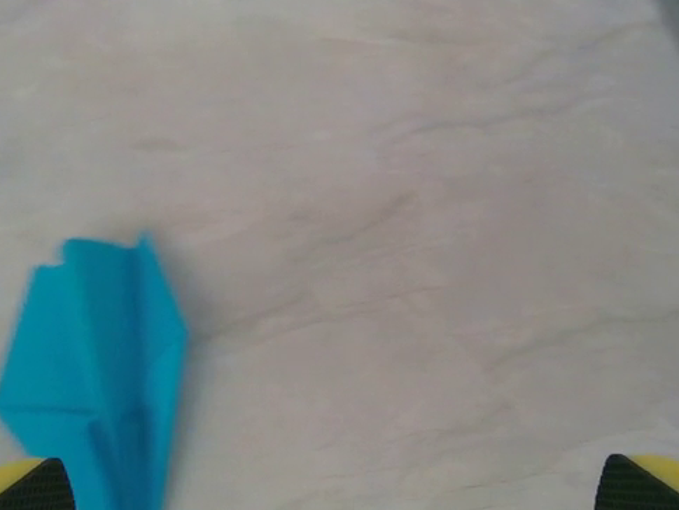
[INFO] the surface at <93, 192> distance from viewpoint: 14.6 inches
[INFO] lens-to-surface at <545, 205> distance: 14.8 inches
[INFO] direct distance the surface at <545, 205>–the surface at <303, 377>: 7.9 inches
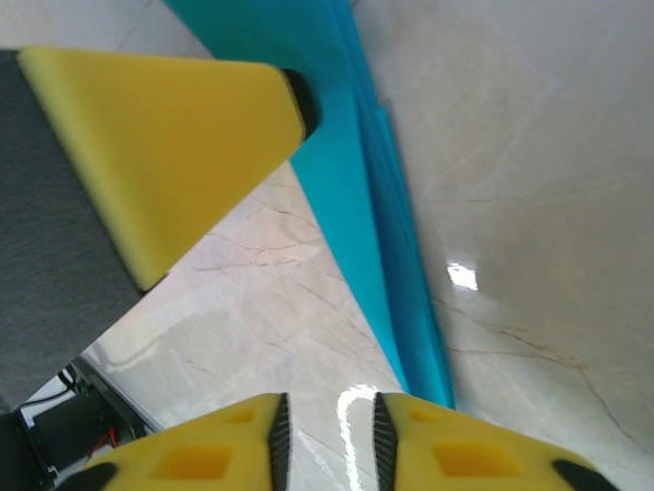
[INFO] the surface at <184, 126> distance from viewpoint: 2.6 inches
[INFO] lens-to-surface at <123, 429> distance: 16.7 inches
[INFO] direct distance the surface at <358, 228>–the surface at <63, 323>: 2.8 inches
